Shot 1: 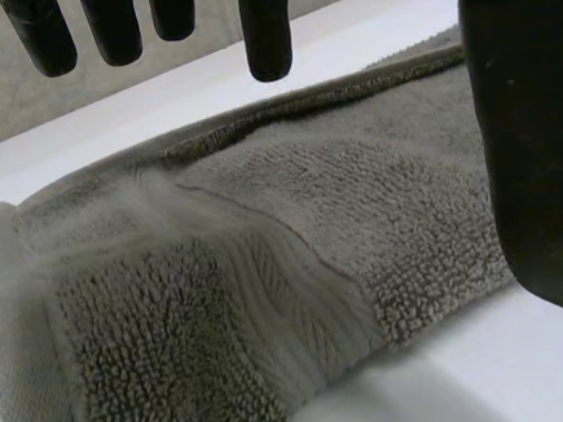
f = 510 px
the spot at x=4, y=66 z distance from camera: 540 mm.
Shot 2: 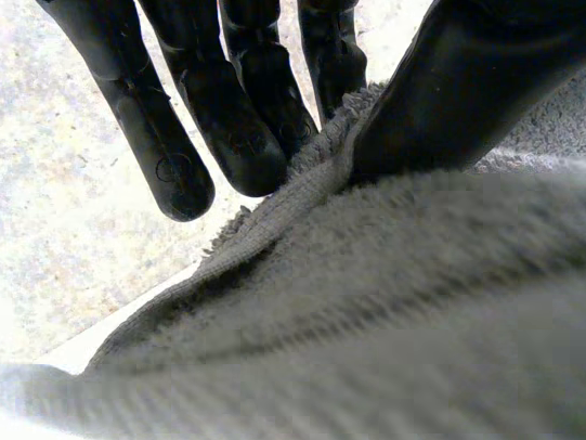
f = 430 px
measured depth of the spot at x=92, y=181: 481 mm.
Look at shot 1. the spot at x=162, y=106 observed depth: 521 mm.
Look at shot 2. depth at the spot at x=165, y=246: 519 mm.
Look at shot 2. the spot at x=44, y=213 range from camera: 464 mm.
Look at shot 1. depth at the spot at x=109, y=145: 465 mm.
